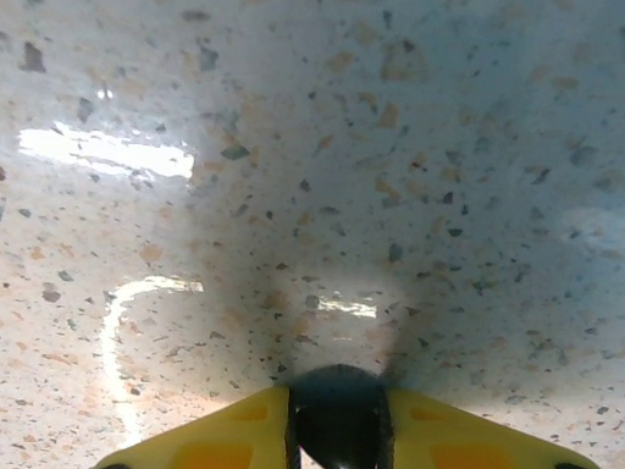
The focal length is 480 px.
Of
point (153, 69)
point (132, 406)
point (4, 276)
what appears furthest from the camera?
point (132, 406)

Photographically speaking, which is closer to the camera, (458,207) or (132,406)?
(458,207)

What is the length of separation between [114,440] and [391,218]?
8.4cm

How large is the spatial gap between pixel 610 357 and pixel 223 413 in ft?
0.22

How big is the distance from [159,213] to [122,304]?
0.069 feet

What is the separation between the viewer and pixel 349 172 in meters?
0.06

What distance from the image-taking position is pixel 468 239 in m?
0.07

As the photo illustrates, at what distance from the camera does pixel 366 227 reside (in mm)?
66

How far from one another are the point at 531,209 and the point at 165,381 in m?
0.07

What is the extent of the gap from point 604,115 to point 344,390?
0.06 meters

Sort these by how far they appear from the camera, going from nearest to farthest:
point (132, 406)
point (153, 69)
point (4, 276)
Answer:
point (153, 69) < point (4, 276) < point (132, 406)

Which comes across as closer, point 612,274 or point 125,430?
point 612,274

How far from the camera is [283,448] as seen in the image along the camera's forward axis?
0.07m

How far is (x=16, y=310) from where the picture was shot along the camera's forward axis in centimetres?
8.1

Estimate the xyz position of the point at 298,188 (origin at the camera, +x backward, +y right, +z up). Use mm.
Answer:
(-63, -2, 6)

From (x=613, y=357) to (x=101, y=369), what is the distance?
0.301ft

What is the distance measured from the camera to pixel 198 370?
0.290 feet

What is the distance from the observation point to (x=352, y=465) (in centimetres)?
8.7

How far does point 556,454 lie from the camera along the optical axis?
6.2 centimetres

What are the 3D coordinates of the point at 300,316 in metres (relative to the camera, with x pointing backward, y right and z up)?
(-0.078, -0.002, -0.013)

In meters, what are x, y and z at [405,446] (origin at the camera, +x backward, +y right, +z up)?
(-0.066, 0.013, -0.030)

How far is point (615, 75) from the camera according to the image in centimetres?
5.0

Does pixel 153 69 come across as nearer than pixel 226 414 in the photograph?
Yes
